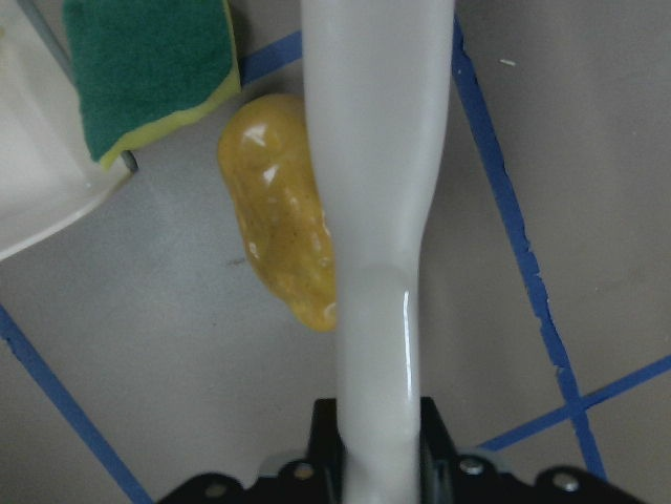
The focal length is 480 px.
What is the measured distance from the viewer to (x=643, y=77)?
22.5 cm

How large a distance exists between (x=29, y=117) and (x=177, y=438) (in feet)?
0.549

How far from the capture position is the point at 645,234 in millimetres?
250

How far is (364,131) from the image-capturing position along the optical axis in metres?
0.124

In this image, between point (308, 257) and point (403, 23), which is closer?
point (403, 23)

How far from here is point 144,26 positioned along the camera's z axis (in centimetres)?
17.3

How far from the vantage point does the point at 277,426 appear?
257mm

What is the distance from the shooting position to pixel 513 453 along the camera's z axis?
28.2cm

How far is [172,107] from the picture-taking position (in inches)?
7.34

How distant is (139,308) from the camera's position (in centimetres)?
22.9

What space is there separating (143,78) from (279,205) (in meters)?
0.068

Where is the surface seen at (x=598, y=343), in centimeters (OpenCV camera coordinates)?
(14.1, 5.2, 26.7)

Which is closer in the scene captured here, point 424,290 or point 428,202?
point 428,202

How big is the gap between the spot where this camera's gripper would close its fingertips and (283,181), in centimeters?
9.6

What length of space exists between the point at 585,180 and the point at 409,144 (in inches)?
5.95

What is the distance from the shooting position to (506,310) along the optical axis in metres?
0.253

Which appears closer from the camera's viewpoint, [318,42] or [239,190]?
[318,42]

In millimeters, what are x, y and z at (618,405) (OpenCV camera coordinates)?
(161, 91, 281)

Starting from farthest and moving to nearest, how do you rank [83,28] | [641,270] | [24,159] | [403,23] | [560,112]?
[641,270] → [560,112] → [24,159] → [83,28] → [403,23]

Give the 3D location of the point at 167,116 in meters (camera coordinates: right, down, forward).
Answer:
(-0.068, -0.052, 0.188)

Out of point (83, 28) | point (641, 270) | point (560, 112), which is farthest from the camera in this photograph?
point (641, 270)

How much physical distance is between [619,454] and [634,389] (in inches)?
1.79

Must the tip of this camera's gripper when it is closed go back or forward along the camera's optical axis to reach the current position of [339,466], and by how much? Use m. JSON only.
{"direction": "back", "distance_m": 0.033}

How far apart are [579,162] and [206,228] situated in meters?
0.180

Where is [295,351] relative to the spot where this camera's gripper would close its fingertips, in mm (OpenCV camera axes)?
(-34, -8, 85)

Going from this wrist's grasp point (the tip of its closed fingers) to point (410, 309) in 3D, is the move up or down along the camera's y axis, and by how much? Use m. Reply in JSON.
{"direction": "up", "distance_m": 0.044}

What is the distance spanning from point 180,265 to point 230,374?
0.062 m
